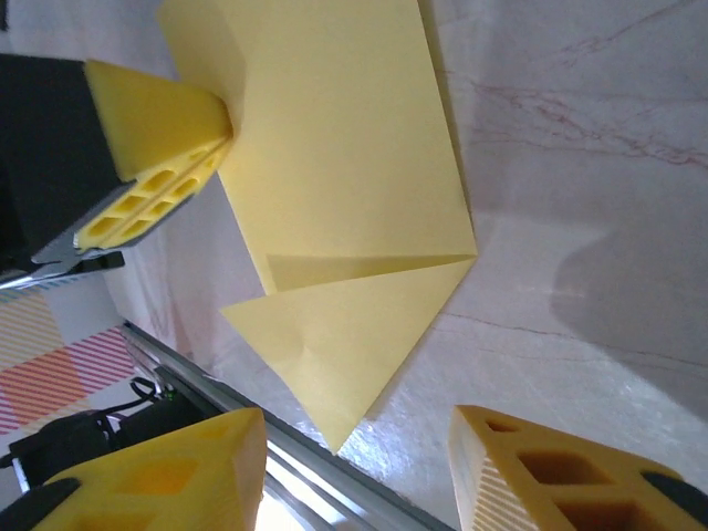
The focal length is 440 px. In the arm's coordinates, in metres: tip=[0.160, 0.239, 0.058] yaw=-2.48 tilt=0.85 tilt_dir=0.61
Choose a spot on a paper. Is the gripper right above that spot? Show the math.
Paper: at (340, 177)
Going straight down, the gripper lands at: (485, 344)
Error right in the picture ≈ -0.048 m
Error up in the picture ≈ 0.040 m
Picture right, in the arm's axes = (cos(yaw), sin(yaw)) = (cos(-2.48), sin(-2.48)) = (-0.789, -0.614)
Picture up, in the arm's axes = (-sin(yaw), cos(yaw)) = (0.614, -0.789)
Move = error right · picture right + error up · picture up = -0.048 · (-0.789, -0.614) + 0.040 · (0.614, -0.789) = (0.062, -0.002) m
New position = tip + move = (0.160, 0.239) + (0.062, -0.002) = (0.222, 0.237) m
Length of the move = √(0.062² + (-0.002)²) = 0.062 m
Lined up (within 0.02 m)? 0.062 ≥ 0.02, so no
